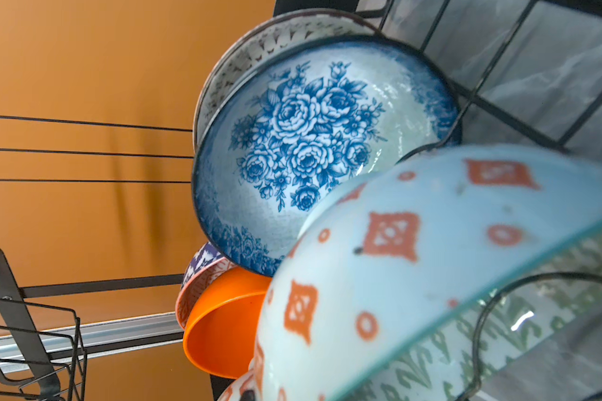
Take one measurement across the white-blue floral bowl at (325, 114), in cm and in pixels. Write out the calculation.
True size ~ 10.3 cm
Opposite edges: (200, 222), (416, 50)
Size in the image = sqrt((416 - 200)**2 + (222 - 50)**2) = 276 px
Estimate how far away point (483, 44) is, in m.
0.14
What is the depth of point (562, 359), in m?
0.12
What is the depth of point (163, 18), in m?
0.28
